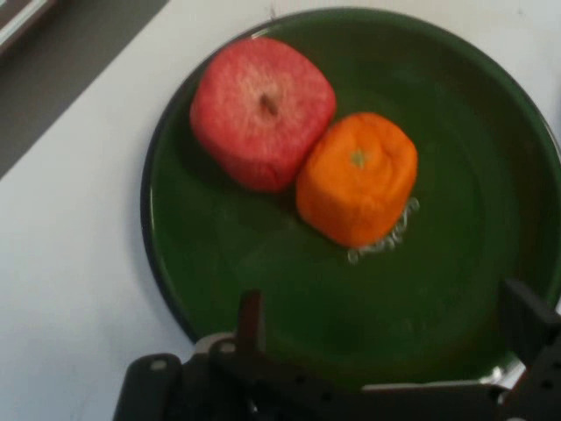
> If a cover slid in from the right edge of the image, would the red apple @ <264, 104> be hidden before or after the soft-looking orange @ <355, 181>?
after
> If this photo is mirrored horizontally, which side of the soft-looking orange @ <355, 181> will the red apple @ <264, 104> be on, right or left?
right
